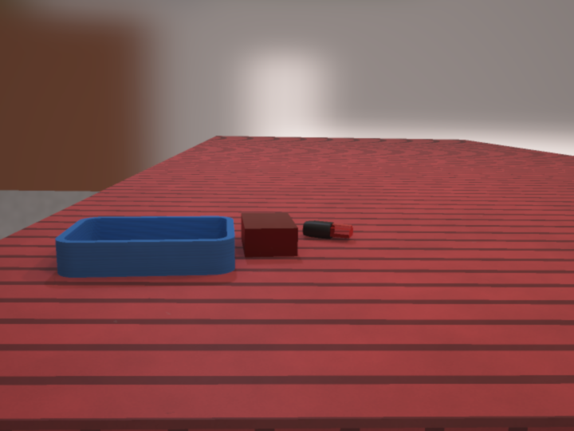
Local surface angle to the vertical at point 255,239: 0°
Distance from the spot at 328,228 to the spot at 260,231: 7 centimeters
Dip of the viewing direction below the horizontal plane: 11°
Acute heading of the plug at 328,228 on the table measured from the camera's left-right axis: 22°
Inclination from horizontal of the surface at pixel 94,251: 90°
